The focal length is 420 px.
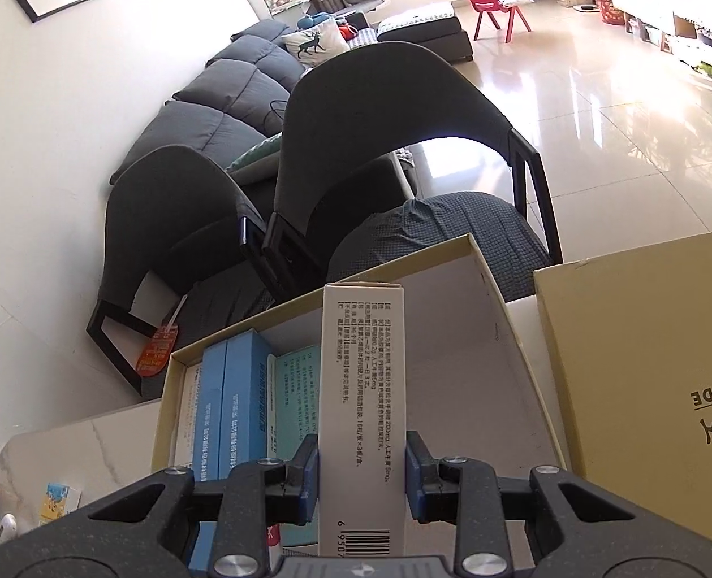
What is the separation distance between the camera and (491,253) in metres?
0.793

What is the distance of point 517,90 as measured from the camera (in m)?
2.075

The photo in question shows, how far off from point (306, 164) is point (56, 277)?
674 mm

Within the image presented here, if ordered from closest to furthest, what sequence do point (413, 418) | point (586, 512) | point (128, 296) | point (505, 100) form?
1. point (586, 512)
2. point (413, 418)
3. point (128, 296)
4. point (505, 100)

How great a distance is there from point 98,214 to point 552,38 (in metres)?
3.062

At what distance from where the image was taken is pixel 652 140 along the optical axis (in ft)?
4.771

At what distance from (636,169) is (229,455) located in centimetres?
176.6

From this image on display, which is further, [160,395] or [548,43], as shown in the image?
[548,43]

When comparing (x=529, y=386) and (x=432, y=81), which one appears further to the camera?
(x=432, y=81)

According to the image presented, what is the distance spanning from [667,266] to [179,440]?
0.380m

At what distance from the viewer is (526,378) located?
203 mm

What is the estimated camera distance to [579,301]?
10.74 inches

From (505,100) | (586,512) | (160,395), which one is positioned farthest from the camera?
(505,100)

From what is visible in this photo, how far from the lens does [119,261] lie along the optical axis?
0.998 m

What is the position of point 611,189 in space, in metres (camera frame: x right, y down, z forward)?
(0.953, -0.406, 1.365)

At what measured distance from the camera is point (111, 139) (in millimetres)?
1161

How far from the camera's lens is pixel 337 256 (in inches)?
38.47

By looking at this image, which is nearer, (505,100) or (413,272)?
(413,272)

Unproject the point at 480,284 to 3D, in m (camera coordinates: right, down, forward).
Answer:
(0.086, -0.004, 0.285)

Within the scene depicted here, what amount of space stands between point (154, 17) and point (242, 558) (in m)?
2.198

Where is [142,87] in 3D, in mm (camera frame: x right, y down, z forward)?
(-823, -813, 1370)

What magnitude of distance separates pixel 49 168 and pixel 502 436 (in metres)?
1.209

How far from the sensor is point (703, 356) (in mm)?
205
